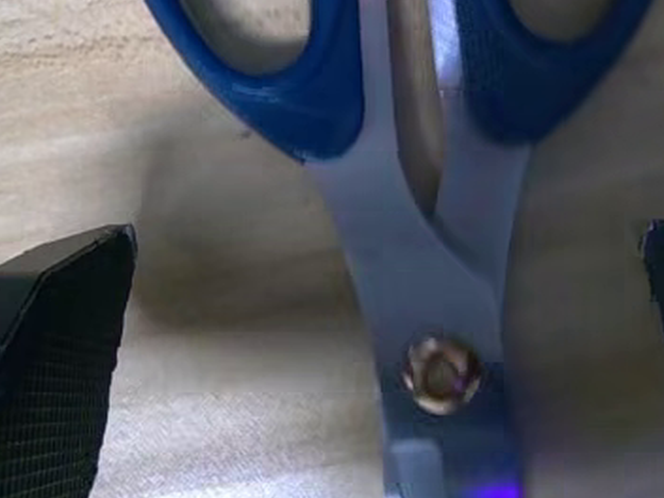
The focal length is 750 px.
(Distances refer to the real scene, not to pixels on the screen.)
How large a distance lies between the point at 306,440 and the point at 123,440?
0.087 ft

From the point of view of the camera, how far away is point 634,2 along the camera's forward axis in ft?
0.342

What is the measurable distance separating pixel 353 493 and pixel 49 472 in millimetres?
47

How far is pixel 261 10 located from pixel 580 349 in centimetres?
6.8

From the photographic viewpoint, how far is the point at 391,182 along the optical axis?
105mm

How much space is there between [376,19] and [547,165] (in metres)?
0.033

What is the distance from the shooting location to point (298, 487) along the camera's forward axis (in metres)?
0.110

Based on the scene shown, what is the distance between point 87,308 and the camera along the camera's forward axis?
0.288 feet

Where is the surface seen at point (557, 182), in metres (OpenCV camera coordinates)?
(0.032, -0.010, 0.107)

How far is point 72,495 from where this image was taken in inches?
3.28

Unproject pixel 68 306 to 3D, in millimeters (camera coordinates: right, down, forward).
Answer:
(-29, 6, 81)

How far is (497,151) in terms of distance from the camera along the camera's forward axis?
0.105 metres

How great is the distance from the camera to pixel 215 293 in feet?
0.360

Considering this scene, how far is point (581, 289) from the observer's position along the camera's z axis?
0.106m

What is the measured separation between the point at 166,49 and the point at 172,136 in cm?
1.4

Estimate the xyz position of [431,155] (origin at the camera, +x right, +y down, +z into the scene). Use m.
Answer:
(0.014, -0.014, 0.107)

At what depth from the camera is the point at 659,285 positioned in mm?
94

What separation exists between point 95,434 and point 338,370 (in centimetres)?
3.4
